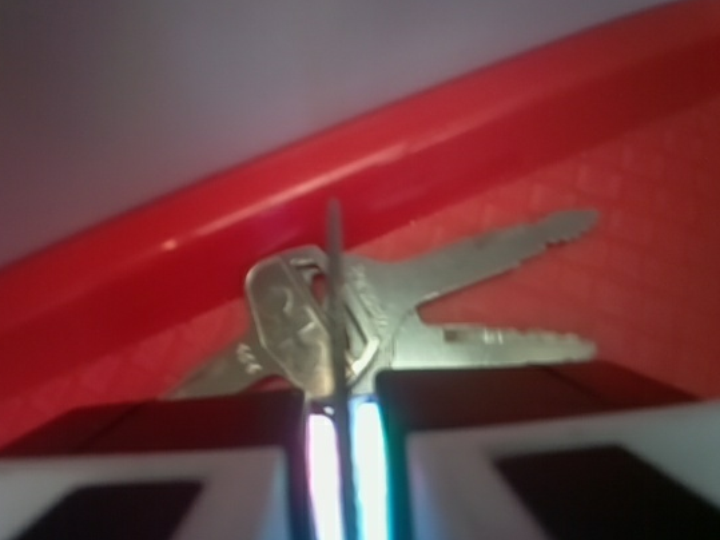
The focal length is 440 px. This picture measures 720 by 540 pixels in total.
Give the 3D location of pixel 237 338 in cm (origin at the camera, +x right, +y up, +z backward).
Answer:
(-2.3, -1.3, -8.2)

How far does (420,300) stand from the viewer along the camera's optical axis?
0.084 meters

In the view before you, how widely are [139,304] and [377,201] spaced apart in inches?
1.89

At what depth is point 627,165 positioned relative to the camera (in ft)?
0.304

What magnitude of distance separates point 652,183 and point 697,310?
2.8 cm

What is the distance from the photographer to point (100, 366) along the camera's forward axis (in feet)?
0.268

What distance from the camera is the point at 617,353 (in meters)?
0.081

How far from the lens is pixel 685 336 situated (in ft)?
0.267

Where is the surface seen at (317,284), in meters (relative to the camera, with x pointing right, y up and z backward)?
(-0.008, -0.003, -0.083)

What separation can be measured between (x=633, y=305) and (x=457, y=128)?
0.156 ft

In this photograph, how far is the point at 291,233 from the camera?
0.081 m

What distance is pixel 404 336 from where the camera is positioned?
0.269 ft

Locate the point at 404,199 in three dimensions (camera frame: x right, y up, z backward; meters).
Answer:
(0.009, 0.014, -0.086)

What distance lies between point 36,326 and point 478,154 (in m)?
0.087

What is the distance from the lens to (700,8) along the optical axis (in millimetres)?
89

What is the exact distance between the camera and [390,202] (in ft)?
0.279

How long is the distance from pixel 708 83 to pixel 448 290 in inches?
3.11

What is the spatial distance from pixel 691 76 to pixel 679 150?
0.055ft
